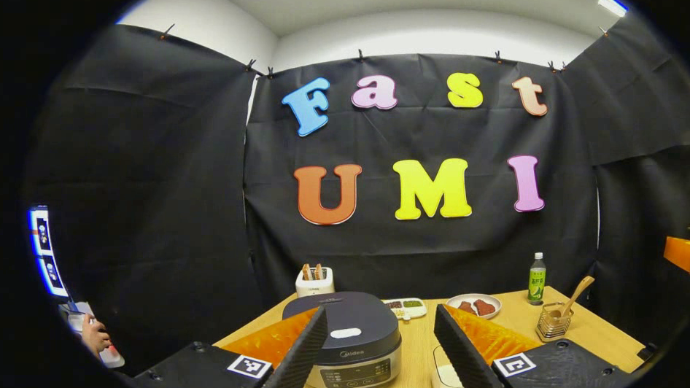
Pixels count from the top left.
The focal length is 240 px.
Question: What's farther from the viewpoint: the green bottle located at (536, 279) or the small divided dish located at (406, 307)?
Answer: The small divided dish is further away.

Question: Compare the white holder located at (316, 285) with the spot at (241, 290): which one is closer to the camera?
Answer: It's the white holder located at (316, 285).

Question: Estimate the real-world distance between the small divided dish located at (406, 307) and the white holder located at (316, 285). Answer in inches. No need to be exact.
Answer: My estimate is 13in.

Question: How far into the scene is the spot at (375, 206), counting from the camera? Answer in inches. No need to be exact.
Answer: The spot at (375, 206) sits about 37in away.

